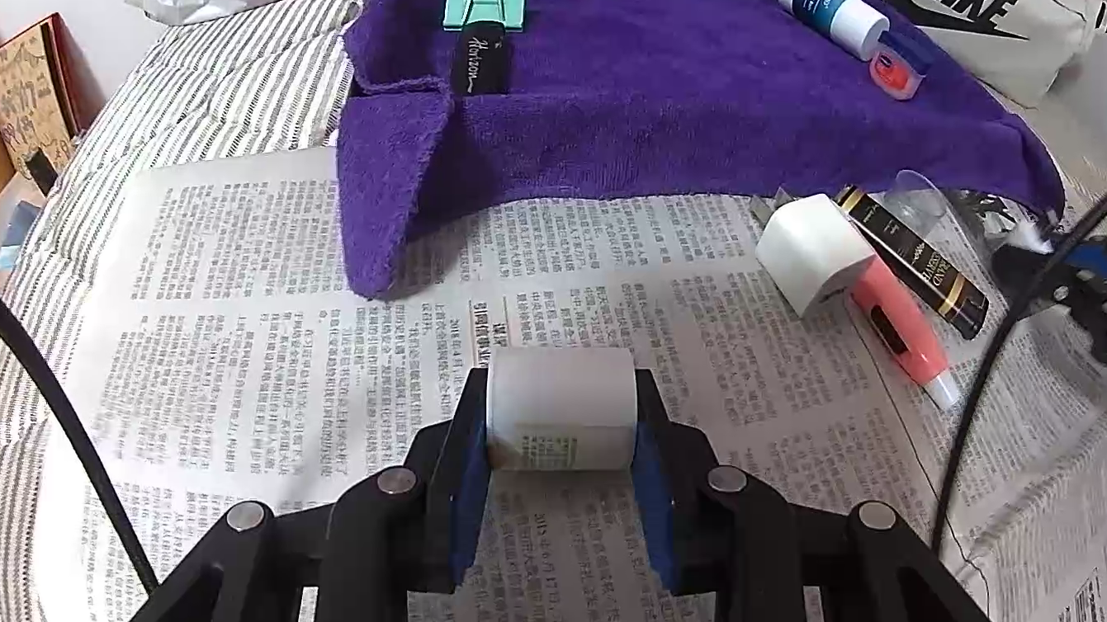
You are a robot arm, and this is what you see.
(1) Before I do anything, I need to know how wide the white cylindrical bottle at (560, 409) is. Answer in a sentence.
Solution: The real width of the white cylindrical bottle at (560, 409) is roughly 3.2 cm.
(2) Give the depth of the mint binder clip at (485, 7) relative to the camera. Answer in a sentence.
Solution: The mint binder clip at (485, 7) lies at roughly 23.8 cm from the camera.
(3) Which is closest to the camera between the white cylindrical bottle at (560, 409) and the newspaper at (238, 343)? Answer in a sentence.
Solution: Checking the white cylindrical bottle at (560, 409) against the newspaper at (238, 343), the one with less depth is the white cylindrical bottle.
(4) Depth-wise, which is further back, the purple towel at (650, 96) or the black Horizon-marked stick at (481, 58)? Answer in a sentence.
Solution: Of the purple towel at (650, 96) and the black Horizon-marked stick at (481, 58), the one sitting further away is the black Horizon-marked stick.
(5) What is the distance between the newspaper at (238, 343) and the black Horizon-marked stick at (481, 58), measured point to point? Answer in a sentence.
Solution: The actual distance between the newspaper at (238, 343) and the black Horizon-marked stick at (481, 58) is close to 14.7 cm.
